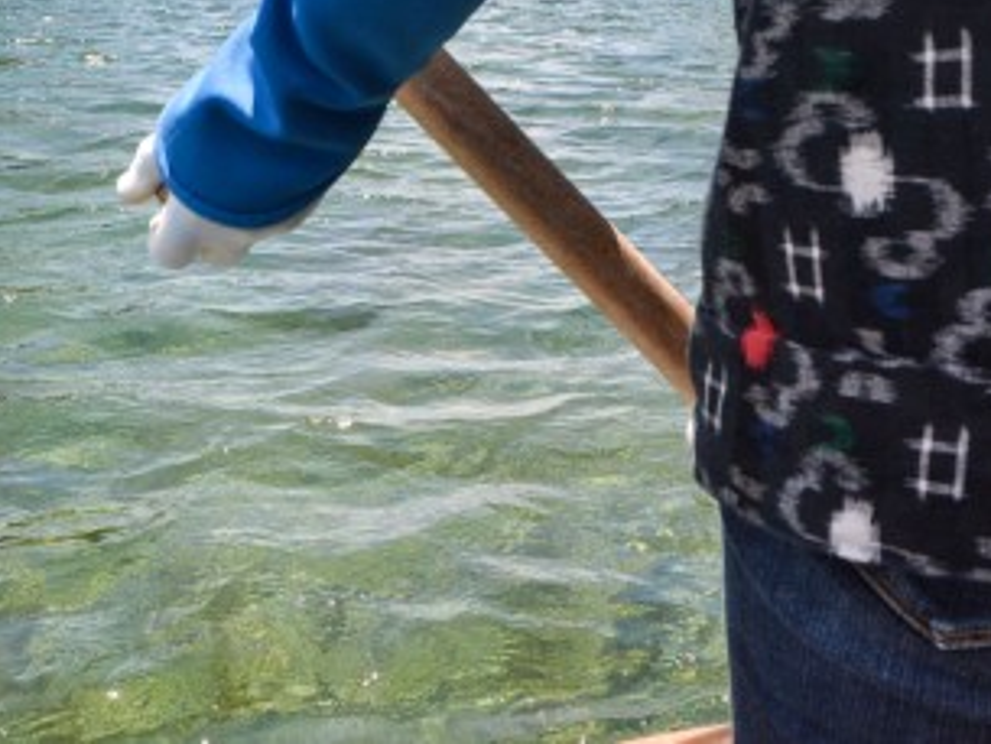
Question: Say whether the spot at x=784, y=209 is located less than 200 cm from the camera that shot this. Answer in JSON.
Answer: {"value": true}

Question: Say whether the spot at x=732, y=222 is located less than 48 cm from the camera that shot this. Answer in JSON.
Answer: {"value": false}

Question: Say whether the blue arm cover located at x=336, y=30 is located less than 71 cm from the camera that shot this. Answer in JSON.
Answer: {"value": false}

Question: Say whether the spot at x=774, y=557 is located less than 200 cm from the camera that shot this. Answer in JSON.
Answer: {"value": true}

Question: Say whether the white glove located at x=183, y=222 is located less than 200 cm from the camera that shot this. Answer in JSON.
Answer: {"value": true}

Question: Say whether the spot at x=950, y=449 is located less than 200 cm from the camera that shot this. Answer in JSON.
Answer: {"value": true}

